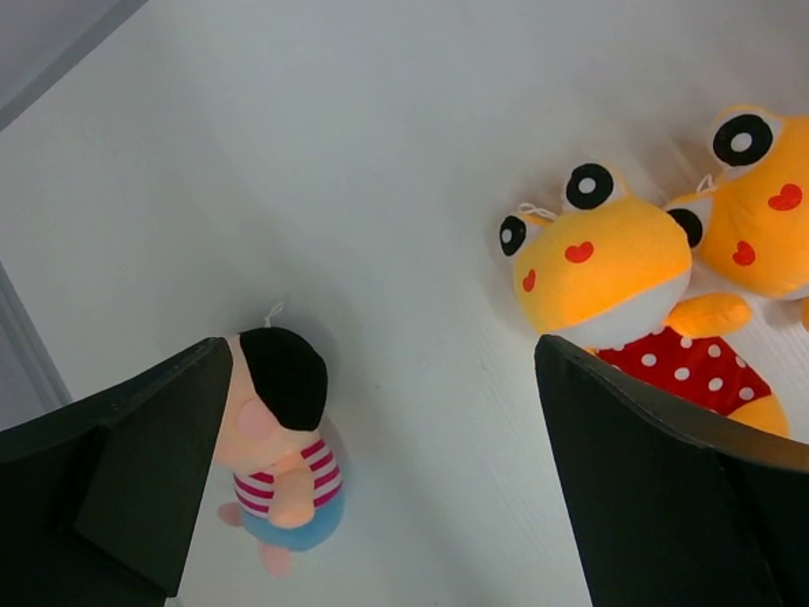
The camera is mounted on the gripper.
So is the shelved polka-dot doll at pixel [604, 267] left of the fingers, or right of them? Right.
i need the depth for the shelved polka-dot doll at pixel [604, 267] About 30.9 centimetres.
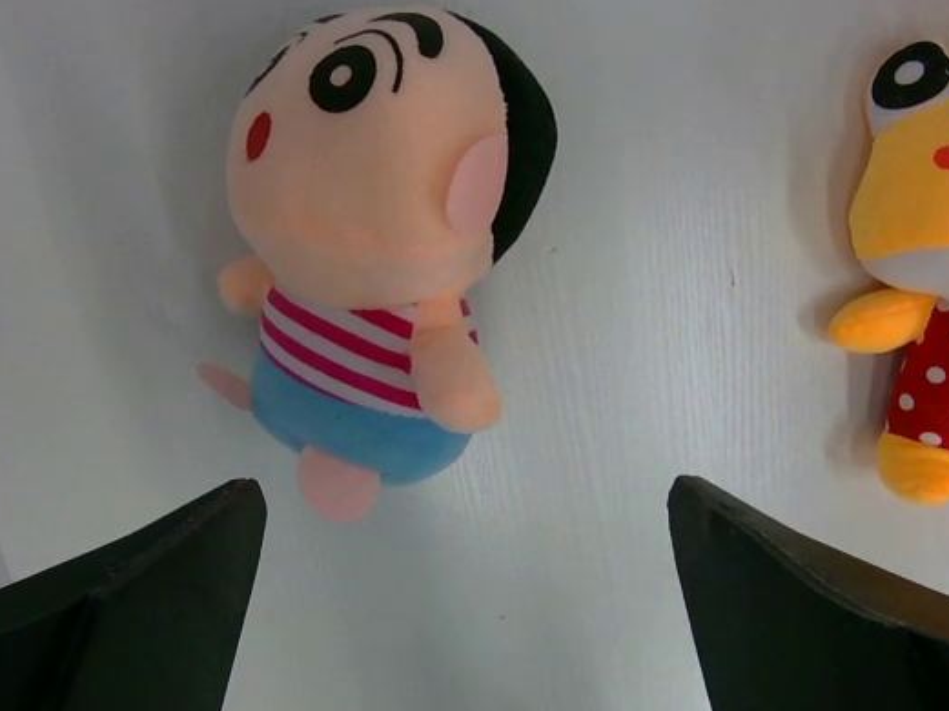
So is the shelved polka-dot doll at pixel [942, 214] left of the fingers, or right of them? Right.
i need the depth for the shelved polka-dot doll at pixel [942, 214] About 27.1 centimetres.
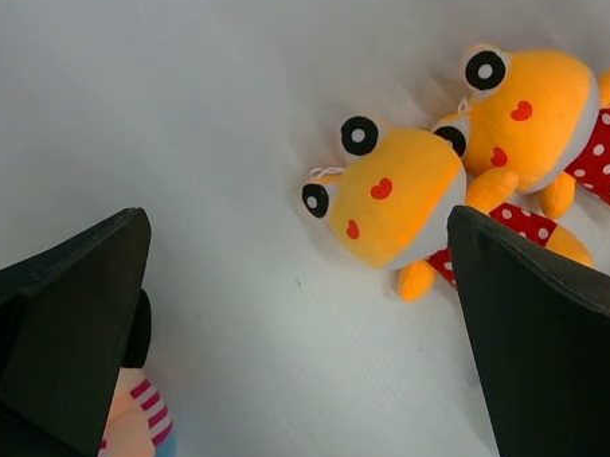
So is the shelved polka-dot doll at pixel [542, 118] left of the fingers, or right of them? Right.
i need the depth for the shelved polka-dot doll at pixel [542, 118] About 37.1 centimetres.
